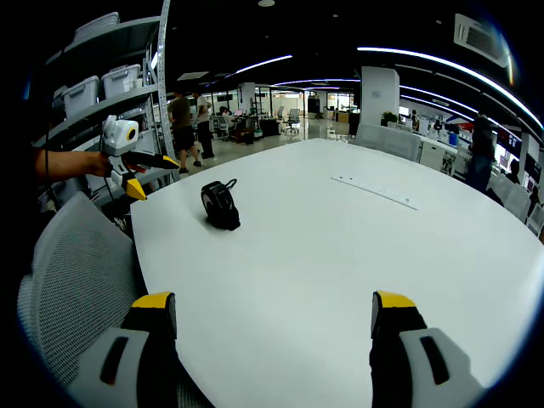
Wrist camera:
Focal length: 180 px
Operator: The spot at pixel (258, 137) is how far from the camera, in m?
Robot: 4.77
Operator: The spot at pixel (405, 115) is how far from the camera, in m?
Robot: 4.12
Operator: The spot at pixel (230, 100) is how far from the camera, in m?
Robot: 5.36
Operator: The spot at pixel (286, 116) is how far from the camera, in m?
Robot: 5.60
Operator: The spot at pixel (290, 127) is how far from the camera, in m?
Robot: 5.26
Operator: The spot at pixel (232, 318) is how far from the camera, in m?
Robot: 0.20
